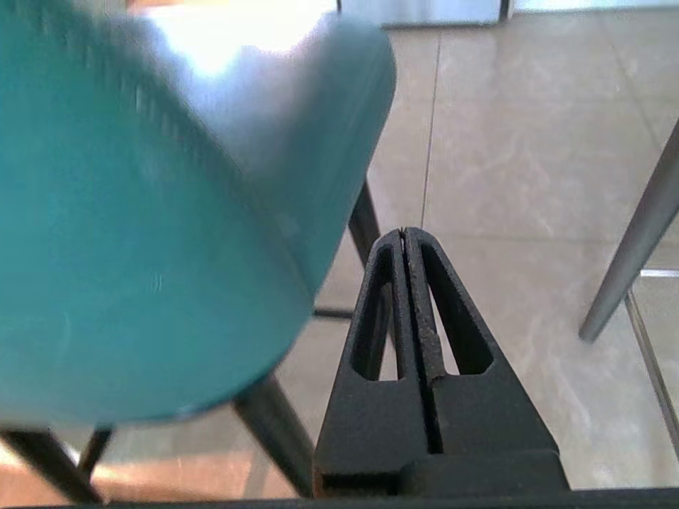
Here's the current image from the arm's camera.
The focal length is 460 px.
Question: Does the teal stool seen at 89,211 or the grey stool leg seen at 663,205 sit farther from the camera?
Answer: the grey stool leg

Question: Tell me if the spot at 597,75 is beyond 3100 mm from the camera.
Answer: no

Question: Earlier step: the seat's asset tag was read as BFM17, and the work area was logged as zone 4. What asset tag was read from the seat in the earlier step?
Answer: BFM17

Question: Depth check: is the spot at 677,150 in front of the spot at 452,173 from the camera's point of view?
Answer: yes

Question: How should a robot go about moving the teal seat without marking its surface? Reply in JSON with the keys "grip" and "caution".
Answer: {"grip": "hold it by one of the slim dark legs or push gently with closed fingers", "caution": "move slowly and avoid scraping the smooth teal surface with the finger tips"}

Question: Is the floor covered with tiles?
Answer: Yes, it is tiled.

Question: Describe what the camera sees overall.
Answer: A black two-fingered gripper points forward over a pale tiled floor. A smooth teal seat with dark legs fills much of the left side, and a grey leg stands on the right. Bright light reflects off the top of the seat.

